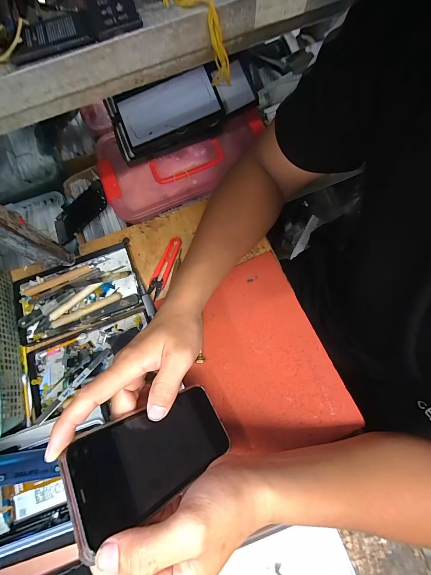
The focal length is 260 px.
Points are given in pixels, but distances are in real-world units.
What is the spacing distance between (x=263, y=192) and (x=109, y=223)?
1.079ft

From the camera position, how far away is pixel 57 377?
0.354 m

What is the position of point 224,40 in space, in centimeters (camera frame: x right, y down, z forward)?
(0.8, -21.6, 22.4)

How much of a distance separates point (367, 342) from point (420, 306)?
100mm

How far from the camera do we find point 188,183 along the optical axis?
1.529ft

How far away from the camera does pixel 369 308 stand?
463 millimetres

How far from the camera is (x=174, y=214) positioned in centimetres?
41.6

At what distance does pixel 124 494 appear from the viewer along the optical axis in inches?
7.65

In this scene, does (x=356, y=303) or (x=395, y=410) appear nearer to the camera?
(x=395, y=410)

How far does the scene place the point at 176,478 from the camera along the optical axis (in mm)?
223

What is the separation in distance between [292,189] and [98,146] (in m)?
0.384

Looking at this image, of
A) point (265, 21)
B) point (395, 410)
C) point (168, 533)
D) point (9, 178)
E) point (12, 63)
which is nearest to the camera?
point (168, 533)

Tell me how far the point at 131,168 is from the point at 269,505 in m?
0.532

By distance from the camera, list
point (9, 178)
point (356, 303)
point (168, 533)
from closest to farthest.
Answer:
1. point (168, 533)
2. point (356, 303)
3. point (9, 178)

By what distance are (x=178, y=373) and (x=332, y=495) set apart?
16.8 cm

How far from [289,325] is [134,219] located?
32.1 centimetres

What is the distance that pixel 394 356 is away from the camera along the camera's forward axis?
428 millimetres

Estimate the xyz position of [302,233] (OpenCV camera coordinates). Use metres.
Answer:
(0.298, -0.184, 0.873)

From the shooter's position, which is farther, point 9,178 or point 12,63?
point 9,178

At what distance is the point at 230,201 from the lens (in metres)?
0.340

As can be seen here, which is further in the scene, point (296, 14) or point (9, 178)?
point (9, 178)

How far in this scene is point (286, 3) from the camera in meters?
0.214

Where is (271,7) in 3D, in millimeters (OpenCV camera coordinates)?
(47, -232, 212)
